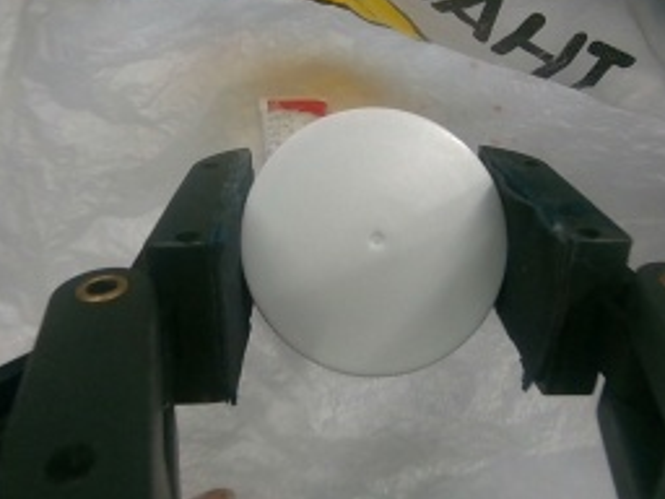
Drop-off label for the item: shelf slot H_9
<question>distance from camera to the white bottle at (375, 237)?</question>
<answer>Its depth is about 3.0 inches.</answer>
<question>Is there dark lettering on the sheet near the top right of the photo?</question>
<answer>Yes, there is.</answer>
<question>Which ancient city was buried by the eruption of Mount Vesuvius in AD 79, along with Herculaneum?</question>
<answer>Pompeii</answer>
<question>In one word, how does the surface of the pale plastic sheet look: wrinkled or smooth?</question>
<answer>Wrinkled</answer>
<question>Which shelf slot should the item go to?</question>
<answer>Slot H_9</answer>
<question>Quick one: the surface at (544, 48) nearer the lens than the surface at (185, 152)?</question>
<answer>yep</answer>
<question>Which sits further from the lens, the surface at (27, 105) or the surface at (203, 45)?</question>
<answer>That would be the surface at (203, 45).</answer>
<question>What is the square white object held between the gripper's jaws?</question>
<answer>It's round, not square.</answer>
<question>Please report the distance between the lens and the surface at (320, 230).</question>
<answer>Roughly 3.0 inches.</answer>
